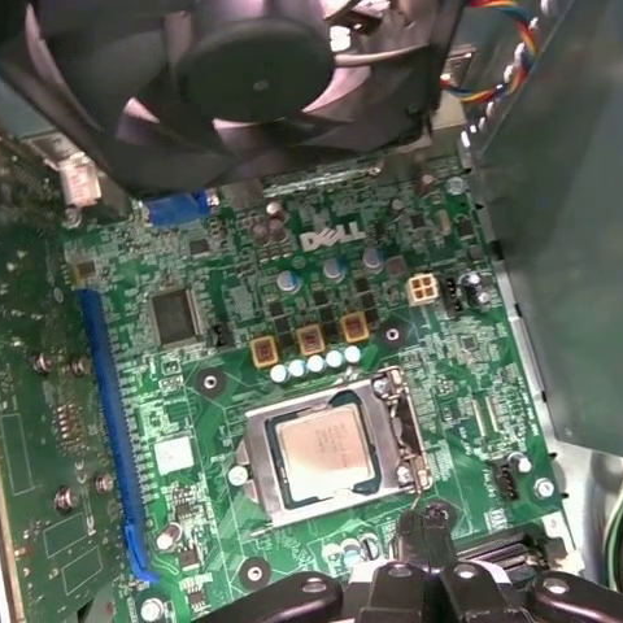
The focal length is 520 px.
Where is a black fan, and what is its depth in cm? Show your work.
Pixel: (182, 94)
Endpoints: (27, 98), (438, 98)
Span in pixels = 438 - 27 = 411 px
Actual span ≈ 10.0 cm
Distance = focal length · actual span / span in pixels = 520 · 10.0 / 411 = 12.7 cm
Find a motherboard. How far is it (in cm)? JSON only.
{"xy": [288, 360], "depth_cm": 20.6}
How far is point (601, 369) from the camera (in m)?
0.17
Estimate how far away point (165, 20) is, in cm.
10.7
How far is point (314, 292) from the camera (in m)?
0.21
